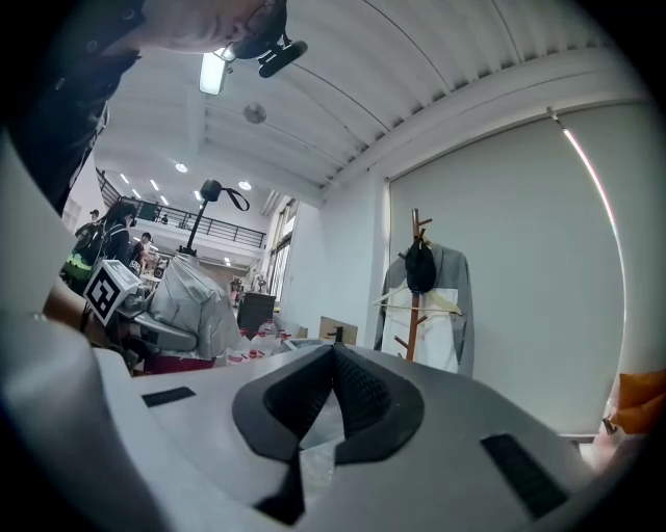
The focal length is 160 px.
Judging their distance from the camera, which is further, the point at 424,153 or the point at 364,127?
the point at 364,127

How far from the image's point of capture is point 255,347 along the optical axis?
1.445 metres

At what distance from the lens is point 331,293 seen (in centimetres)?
172.0

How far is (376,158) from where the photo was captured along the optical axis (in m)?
1.528

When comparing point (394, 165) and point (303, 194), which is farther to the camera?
point (303, 194)

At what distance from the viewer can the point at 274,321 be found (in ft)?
7.761

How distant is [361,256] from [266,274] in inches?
208.55

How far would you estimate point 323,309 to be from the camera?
1783 mm

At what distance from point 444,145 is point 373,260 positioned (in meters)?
1.263

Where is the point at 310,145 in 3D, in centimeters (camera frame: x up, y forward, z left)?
(148.9, 165.9, 29.8)

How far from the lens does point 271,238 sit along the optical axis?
6675 mm

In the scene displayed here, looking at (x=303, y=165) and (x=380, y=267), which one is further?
(x=303, y=165)

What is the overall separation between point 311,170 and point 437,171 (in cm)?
168.9

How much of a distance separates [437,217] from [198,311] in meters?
1.466

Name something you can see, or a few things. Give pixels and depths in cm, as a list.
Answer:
- coat rack (413,302): 66.1 cm
- grey-and-white jacket (464,286): 49.5 cm
- dark cap (420,267): 59.2 cm

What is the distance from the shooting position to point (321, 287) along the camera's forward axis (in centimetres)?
194.2

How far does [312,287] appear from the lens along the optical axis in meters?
2.131

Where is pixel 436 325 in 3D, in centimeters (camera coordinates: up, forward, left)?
(-25.3, 56.9, -42.8)
